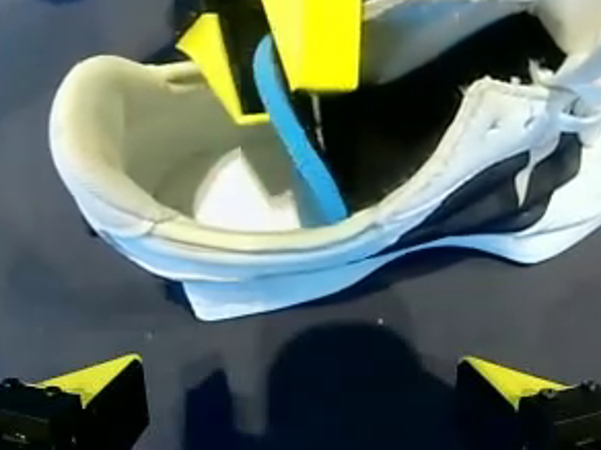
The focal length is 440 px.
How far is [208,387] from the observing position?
0.618ft

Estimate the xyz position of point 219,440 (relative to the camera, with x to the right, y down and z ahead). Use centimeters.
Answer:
(-3.8, 10.1, 18.2)

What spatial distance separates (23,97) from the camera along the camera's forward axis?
0.791 feet

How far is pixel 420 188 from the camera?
0.101 meters

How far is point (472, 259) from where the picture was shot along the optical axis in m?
0.192

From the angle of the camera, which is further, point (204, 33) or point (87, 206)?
point (204, 33)

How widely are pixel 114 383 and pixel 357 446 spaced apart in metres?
0.128

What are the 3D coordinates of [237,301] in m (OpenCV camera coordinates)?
(-0.027, 0.033, 0.182)

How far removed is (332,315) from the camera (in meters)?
0.192

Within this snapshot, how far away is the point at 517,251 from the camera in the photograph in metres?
0.176

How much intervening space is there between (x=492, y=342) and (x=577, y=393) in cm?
11.8

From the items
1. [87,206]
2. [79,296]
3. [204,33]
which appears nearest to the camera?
[87,206]

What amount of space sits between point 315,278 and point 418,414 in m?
0.080

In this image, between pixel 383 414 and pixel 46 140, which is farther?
pixel 46 140

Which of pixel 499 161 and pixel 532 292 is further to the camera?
pixel 532 292

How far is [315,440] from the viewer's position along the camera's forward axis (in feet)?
0.586

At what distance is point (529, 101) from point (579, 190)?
2.88 inches

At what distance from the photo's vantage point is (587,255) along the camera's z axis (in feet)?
0.610

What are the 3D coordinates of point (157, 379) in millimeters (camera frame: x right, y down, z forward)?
(-68, 74, 191)

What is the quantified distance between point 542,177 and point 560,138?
0.016 m

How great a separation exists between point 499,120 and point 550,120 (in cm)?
2.5

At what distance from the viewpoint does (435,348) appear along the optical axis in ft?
0.604

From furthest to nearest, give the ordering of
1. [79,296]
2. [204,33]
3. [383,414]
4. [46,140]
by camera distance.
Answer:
[46,140], [79,296], [383,414], [204,33]
